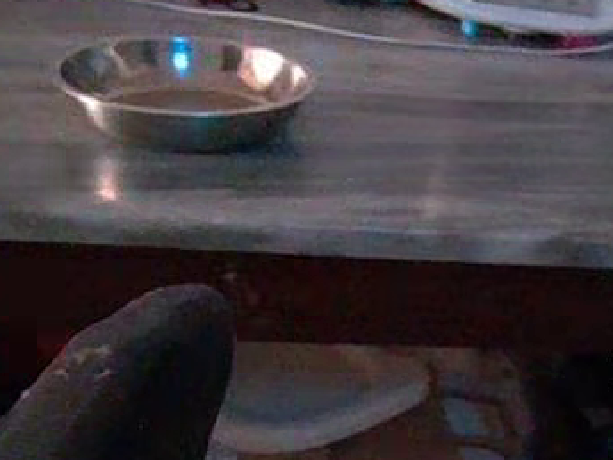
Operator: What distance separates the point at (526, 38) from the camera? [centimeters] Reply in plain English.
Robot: The estimated depth of the point at (526, 38) from the camera is 70.2 cm.
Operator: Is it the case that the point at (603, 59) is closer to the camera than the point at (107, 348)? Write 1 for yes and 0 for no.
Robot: 0
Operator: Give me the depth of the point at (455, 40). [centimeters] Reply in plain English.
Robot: The point at (455, 40) appears at a camera distance of 67.4 cm.
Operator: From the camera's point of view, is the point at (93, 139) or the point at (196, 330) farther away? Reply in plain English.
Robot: Of the point at (196, 330) and the point at (93, 139), the one farther from the camera is the point at (93, 139).
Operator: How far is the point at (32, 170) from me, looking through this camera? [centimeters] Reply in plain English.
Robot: In camera coordinates, the point at (32, 170) has a depth of 36.4 cm.
